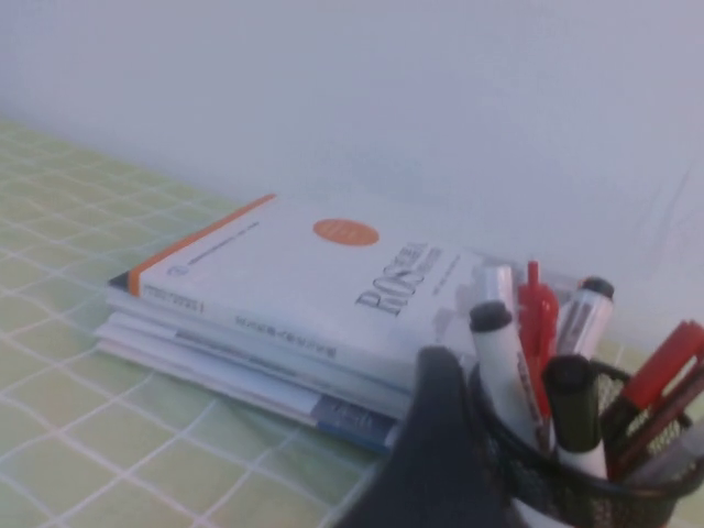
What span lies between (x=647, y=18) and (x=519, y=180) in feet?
0.476

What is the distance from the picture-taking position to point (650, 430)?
0.264 meters

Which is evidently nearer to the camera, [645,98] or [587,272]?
[645,98]

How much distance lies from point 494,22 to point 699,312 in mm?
274

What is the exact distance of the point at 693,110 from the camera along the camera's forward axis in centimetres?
47.3

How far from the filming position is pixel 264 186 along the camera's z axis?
656 mm

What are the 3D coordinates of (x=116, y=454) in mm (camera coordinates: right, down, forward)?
(-115, 93, 338)

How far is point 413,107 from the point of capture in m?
0.561

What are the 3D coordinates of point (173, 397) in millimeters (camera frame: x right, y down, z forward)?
(-99, 73, 387)

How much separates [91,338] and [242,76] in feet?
1.014

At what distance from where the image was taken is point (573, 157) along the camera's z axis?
518 millimetres

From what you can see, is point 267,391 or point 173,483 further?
point 267,391

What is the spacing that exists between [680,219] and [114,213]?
0.477 metres

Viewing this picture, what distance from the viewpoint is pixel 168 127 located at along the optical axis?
2.258 feet

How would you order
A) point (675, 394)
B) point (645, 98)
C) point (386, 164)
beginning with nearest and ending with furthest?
point (675, 394), point (645, 98), point (386, 164)

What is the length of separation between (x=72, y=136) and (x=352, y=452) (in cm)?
55.6

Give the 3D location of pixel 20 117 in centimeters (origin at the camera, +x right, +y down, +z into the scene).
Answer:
(-37.6, -18.0, 78.1)

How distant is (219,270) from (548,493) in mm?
245

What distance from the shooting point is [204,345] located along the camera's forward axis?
1.289ft

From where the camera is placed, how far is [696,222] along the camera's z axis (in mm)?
499

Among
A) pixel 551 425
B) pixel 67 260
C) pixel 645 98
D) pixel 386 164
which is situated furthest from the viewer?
pixel 386 164

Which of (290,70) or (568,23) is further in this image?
(290,70)

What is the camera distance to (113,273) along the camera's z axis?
513mm
